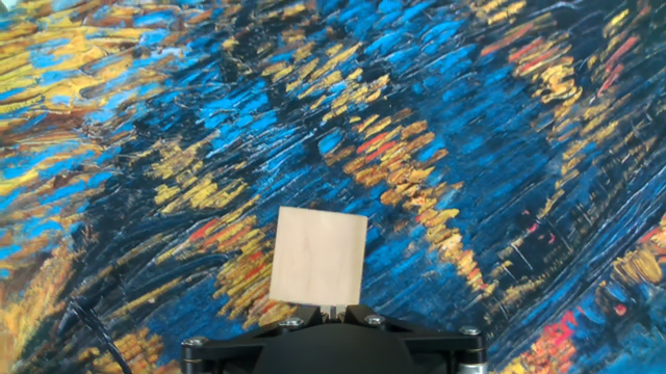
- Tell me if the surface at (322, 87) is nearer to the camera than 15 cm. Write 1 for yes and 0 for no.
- 0
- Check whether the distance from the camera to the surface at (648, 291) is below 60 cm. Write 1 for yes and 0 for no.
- 1
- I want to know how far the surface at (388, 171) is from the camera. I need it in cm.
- The depth is 37.4 cm.
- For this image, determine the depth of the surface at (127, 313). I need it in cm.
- Maybe 36.7 cm.
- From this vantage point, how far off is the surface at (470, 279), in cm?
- Roughly 37.3 cm.
